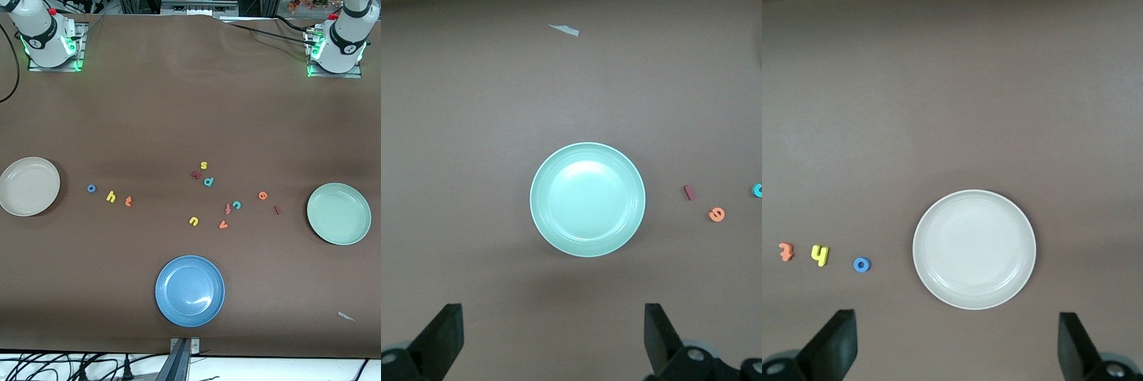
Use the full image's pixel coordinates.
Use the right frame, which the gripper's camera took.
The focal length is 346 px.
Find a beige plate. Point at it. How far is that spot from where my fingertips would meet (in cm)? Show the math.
Where the fingertips would meet: pixel (960, 320), depth ≈ 16.4 cm
Beige plate: pixel (974, 249), depth ≈ 57.6 cm
Ahead = object depth − fingertip depth = 57.6 − 16.4 = 41.2 cm
Right of the fingertips ≈ -0.4 cm
Down from the fingertips ≈ 3.2 cm
Total distance = √(ahead² + right² + down²) = √(41.2² + (-0.4)² + 3.2²) = 41.3 cm
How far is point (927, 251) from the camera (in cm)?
57.0
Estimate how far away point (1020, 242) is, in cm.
56.8
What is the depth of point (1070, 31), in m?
0.544
